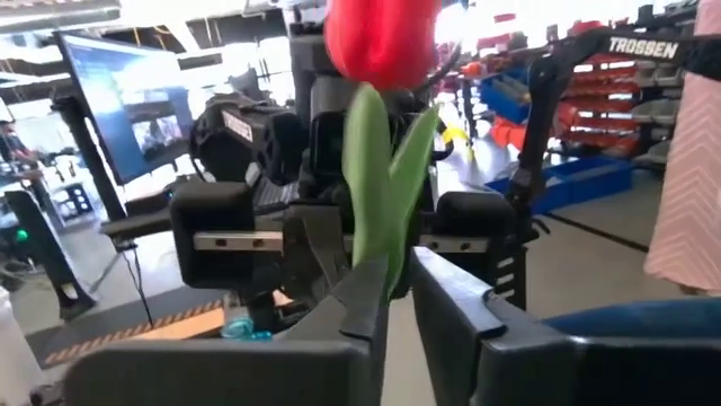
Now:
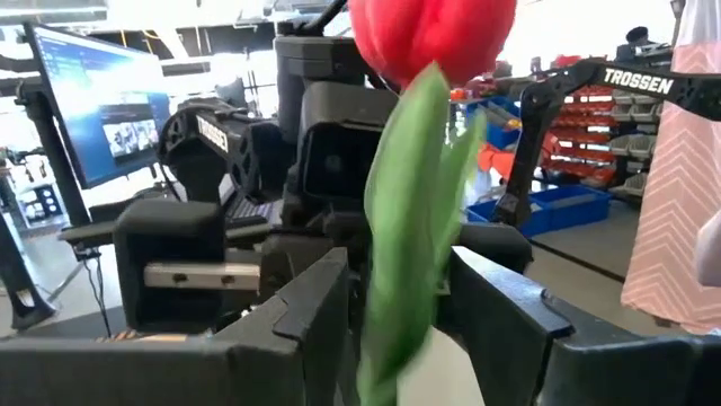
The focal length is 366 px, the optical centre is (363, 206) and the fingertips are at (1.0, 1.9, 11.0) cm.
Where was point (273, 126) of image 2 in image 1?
[291, 116]
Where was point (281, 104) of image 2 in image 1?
[297, 96]
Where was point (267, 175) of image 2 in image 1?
[288, 158]
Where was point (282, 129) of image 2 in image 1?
[299, 118]
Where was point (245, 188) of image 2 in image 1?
[269, 172]
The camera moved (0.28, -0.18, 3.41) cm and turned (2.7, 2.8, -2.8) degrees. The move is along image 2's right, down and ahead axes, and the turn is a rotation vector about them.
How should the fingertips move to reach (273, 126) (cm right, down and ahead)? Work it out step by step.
In image 1: (291, 116)
Lens distortion: small
Without the rotation = (291, 116) rotated by (-2.7, -2.8, 2.8) degrees = (277, 129)
Parallax in x = 277 − 273 = 4 px, too small to triangulate
Depth by eye ≈ 25.5 cm
Right of the camera = (x − centre x) × depth / focal length = (273 − 363) × 25.5 / 366 = -6.3 cm
Down from the camera = (y − centre y) × depth / focal length = (126 − 206) × 25.5 / 366 = -5.6 cm
From the fingertips = (right, down, depth) − fingertips = (-6.3, -5.6, 25.5) − (1.0, 1.9, 11.0) = (-7.3, -7.5, 14.5) cm
Would closing now pinch that exact spot? no
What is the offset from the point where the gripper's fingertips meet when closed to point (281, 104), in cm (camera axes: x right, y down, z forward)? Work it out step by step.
In image 1: (297, 96)
Lens distortion: small
Without the rotation = (297, 96) rotated by (-2.7, -2.8, 2.8) degrees = (284, 110)
Parallax in y = 110 − 104 = 6 px, too small to triangulate
Depth by eye ≈ 22.6 cm
Right of the camera = (x − centre x) × depth / focal length = (281 − 363) × 22.6 / 366 = -5.1 cm
Down from the camera = (y − centre y) × depth / focal length = (104 − 206) × 22.6 / 366 = -6.3 cm
From the fingertips = (right, down, depth) − fingertips = (-5.1, -6.3, 22.6) − (1.0, 1.9, 11.0) = (-6.1, -8.2, 11.6) cm
Would closing now pinch that exact spot? no
